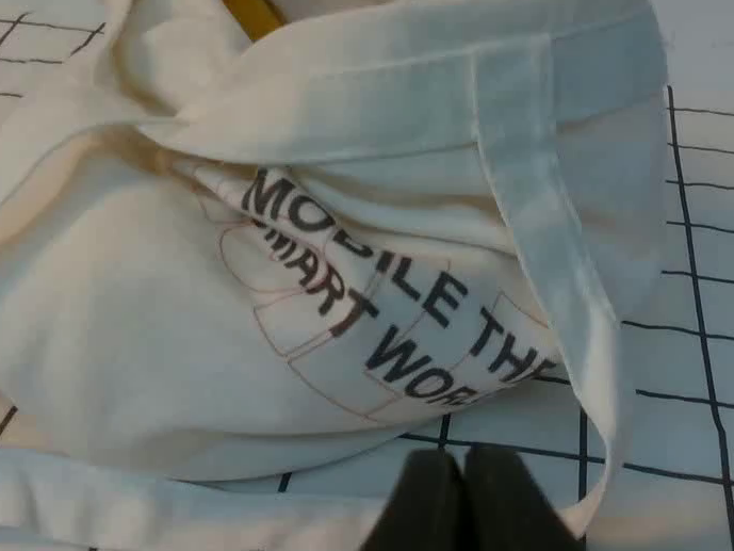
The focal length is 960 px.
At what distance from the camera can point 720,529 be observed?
11.41 inches

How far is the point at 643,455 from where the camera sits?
31.6 centimetres

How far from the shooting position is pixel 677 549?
8.4 cm

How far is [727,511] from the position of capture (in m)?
0.298

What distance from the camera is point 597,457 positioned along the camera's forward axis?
31.3 cm

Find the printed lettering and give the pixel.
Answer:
(389, 296)

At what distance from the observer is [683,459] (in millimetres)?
315

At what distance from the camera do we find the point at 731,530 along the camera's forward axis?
29.3cm
